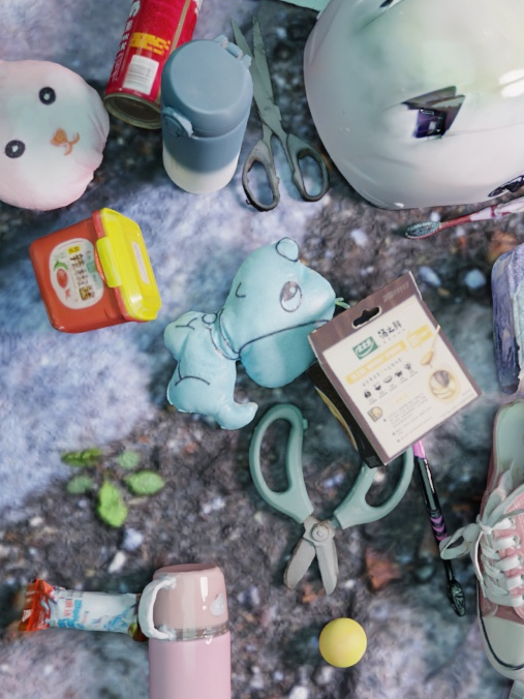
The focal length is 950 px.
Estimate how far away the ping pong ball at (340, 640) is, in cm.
80.6
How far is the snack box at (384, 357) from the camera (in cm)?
80.6
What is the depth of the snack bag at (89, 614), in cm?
77.8
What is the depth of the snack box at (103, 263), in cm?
76.9
